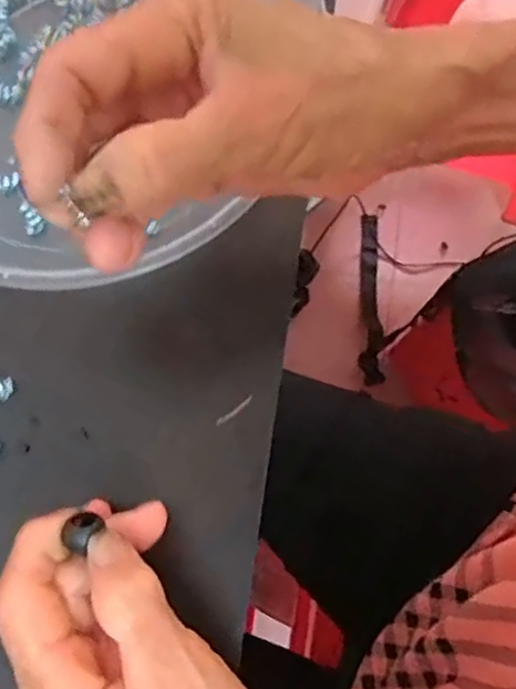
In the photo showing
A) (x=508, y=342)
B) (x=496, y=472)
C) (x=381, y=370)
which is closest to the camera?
(x=496, y=472)

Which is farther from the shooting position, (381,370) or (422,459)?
(381,370)

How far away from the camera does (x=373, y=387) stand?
1.12 metres

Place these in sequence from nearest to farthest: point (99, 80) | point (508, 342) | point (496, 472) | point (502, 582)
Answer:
point (99, 80) < point (502, 582) < point (496, 472) < point (508, 342)

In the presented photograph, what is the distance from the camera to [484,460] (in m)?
0.52

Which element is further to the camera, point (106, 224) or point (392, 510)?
point (392, 510)

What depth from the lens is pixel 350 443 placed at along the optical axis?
0.53 metres

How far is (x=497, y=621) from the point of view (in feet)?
1.13

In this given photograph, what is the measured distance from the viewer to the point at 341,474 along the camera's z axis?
1.726 ft

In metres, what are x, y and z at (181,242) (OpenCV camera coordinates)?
(-0.032, -0.042, 0.282)

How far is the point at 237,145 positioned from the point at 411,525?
1.303 feet

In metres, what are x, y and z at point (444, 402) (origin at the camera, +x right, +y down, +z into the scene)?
(0.239, 0.075, 0.934)

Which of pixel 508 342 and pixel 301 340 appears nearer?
pixel 508 342

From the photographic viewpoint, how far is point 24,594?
227 millimetres

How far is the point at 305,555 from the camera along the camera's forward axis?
0.51m

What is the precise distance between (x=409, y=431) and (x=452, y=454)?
34mm

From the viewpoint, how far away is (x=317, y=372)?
1134mm

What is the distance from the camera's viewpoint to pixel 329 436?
528mm

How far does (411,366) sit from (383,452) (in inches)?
19.40

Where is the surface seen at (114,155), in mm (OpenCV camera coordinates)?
(-39, -52, 186)

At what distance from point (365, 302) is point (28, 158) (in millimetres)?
908

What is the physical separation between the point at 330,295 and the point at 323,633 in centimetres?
64.3

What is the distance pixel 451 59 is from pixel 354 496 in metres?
0.37
